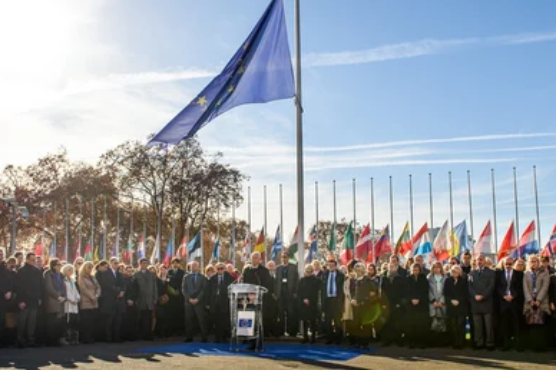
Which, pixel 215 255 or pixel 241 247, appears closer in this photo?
pixel 215 255

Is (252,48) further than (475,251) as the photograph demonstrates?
No

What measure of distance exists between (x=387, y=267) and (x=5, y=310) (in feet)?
29.2

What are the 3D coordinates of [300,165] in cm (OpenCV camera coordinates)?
(56, -49, 1657)

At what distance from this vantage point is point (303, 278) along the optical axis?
1549 cm

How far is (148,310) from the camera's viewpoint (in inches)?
671

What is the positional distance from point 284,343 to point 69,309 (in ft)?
17.1

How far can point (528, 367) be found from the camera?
34.2 ft

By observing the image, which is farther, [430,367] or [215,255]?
[215,255]

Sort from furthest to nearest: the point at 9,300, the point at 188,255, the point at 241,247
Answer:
the point at 241,247 > the point at 188,255 > the point at 9,300

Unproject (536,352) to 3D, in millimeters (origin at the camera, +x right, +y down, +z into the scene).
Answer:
(5254, 3397, 13117)

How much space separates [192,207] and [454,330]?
35.1 m

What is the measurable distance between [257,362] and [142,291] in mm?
6489

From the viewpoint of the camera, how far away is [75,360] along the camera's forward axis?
1136 centimetres

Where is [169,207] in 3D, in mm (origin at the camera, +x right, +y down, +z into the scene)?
(-8207, 1685, 48499)

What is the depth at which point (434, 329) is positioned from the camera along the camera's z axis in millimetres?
14269

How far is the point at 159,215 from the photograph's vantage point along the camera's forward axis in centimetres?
4468

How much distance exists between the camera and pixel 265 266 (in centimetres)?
1720

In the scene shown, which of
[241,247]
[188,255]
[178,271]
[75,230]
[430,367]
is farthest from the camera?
[241,247]

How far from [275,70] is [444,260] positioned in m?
17.8

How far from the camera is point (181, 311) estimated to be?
18.0 meters

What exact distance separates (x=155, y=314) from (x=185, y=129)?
583cm

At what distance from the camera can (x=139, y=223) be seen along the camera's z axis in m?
50.8
